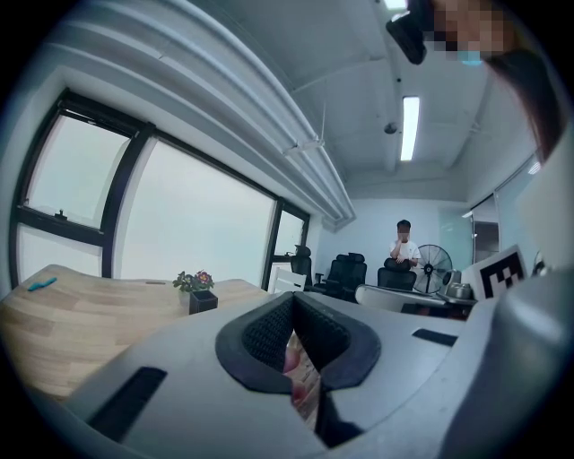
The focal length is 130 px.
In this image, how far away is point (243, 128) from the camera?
100.5 cm

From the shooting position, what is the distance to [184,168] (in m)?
0.950

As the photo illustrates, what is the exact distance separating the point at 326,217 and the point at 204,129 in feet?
8.303

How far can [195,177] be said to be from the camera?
1.042 m

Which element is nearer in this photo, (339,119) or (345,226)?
(339,119)

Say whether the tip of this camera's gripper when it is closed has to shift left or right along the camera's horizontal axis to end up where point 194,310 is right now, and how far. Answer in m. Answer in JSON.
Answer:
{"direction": "left", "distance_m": 0.380}

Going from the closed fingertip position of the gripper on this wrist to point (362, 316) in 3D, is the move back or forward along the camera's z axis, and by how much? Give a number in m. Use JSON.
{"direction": "back", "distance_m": 0.046}

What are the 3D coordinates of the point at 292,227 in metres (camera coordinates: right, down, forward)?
(0.053, -0.003, 2.307)

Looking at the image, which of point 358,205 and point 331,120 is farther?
point 358,205

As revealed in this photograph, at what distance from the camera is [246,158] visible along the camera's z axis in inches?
43.16

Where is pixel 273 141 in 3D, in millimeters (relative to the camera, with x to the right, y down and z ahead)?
(-141, -773, 1085)

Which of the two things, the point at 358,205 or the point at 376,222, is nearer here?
the point at 376,222

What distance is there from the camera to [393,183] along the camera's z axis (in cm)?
269.7

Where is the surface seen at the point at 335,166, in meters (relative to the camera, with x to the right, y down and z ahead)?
(1.019, -1.356, 2.757)

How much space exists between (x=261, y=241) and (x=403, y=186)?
10.918 feet

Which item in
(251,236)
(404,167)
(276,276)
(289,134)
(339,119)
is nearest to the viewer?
(289,134)

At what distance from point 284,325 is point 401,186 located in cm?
375.5

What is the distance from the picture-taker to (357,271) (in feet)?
7.367

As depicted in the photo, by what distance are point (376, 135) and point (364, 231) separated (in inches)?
78.89

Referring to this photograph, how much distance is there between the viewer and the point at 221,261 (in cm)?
130.1

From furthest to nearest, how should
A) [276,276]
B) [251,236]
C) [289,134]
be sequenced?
1. [251,236]
2. [276,276]
3. [289,134]

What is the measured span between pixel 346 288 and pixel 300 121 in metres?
2.024

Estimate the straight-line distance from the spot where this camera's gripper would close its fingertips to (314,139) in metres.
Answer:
1.211

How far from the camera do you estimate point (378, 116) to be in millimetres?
1569

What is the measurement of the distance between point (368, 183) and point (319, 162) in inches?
96.85

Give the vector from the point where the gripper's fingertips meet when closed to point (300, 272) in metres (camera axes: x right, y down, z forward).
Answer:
(0.125, 0.539, 1.586)

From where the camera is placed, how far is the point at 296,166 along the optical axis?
1462 millimetres
